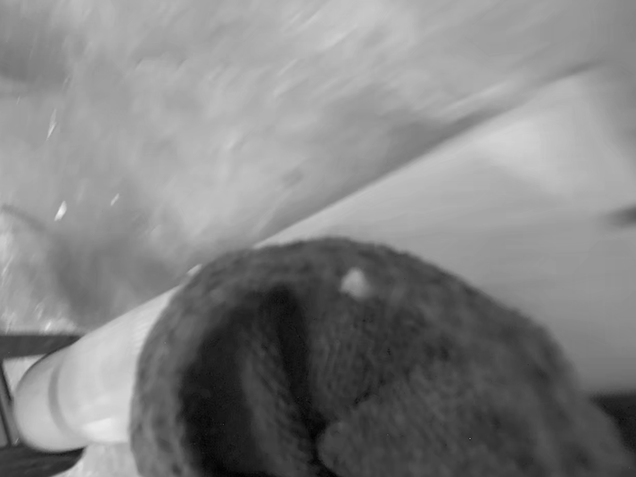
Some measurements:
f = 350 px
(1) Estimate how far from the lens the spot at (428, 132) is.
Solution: 8.2 cm.
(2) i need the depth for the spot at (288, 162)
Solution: 9.9 cm.
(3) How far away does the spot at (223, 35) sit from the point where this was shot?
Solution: 11.3 cm.
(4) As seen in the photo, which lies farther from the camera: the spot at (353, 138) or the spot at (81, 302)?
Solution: The spot at (81, 302).
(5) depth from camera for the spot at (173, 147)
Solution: 12.4 cm.
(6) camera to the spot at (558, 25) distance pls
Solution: 7.2 cm.
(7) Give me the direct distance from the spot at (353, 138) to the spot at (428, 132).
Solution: 1.8 cm.
